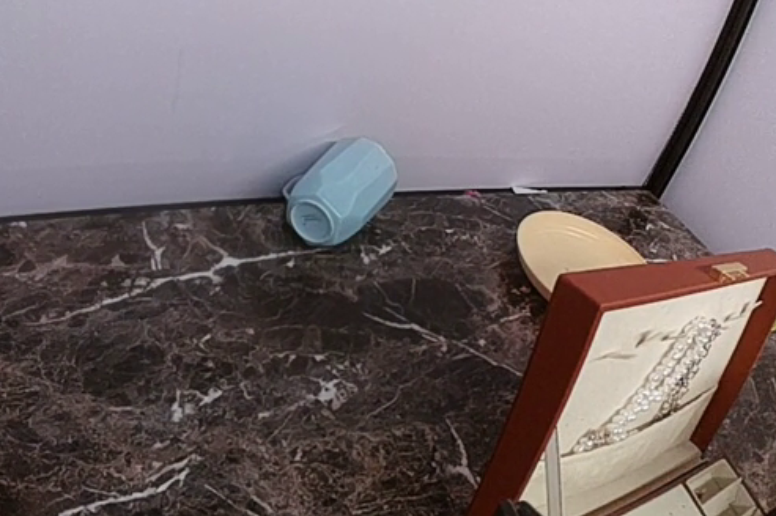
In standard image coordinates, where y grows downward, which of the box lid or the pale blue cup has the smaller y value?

the pale blue cup

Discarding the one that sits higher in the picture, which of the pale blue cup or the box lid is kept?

the box lid

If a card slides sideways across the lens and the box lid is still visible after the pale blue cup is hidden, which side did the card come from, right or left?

left

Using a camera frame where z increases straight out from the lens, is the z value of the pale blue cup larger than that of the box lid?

yes

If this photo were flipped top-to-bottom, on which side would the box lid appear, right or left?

right

